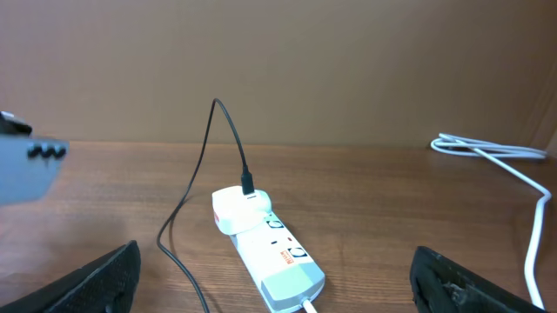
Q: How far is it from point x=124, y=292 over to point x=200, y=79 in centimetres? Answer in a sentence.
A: Taking depth into account, point x=124, y=292 and point x=200, y=79 are 55.3 cm apart.
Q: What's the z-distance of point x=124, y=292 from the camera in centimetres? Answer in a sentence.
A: The distance between the lens and point x=124, y=292 is 8.6 cm.
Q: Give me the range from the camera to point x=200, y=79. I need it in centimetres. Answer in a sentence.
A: In camera coordinates, point x=200, y=79 has a depth of 58.9 cm.
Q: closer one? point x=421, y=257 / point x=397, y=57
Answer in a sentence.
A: Comparing point x=421, y=257 and point x=397, y=57, the smaller distance from the camera belongs to point x=421, y=257.
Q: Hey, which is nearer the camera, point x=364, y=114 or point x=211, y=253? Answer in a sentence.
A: Comparing point x=364, y=114 with point x=211, y=253, the nearer to the camera is point x=211, y=253.
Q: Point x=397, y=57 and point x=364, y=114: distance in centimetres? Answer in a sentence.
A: The distance from point x=397, y=57 to point x=364, y=114 is 12.7 cm.
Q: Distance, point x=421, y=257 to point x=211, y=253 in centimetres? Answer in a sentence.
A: The Euclidean distance from point x=421, y=257 to point x=211, y=253 measures 29.7 cm.
